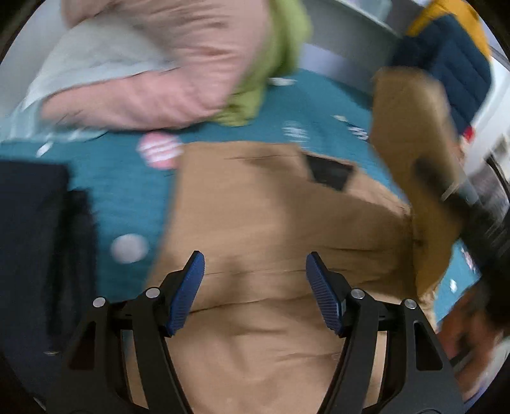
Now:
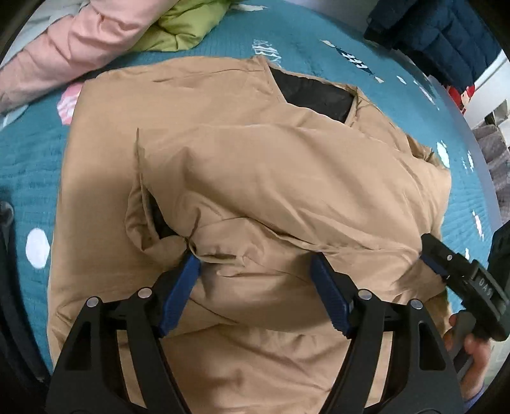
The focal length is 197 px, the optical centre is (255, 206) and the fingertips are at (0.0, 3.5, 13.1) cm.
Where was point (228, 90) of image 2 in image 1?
[276, 170]
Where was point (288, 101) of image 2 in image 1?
[311, 177]
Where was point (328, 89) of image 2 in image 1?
[336, 166]
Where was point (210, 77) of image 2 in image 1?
[267, 159]
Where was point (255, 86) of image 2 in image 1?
[291, 168]
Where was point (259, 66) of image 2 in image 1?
[294, 152]
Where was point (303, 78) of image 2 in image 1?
[321, 158]
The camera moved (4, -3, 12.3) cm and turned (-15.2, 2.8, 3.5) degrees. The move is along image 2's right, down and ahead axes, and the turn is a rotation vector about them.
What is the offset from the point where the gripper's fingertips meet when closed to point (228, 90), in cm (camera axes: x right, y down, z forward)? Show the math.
Same point in image 1: (276, 170)
Lens distortion: too large to triangulate
Depth ≈ 16.0 cm
Right of the camera ≈ -2.5 cm
Down from the camera ≈ -10.9 cm
Offset = (right, down, depth) - fingertips = (-2.5, -10.9, 16.0) - (0.0, 3.5, 13.1) = (-2.5, -14.4, 2.9) cm
Between the fingers? no
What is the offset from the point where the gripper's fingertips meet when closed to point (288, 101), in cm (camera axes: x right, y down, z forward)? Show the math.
Same point in image 1: (311, 177)
Lens distortion: too large to triangulate
Depth ≈ 18.3 cm
Right of the camera ≈ 3.5 cm
Down from the camera ≈ -10.9 cm
Offset = (right, down, depth) - fingertips = (3.5, -10.9, 18.3) - (0.0, 3.5, 13.1) = (3.5, -14.4, 5.2) cm
Between the fingers? no
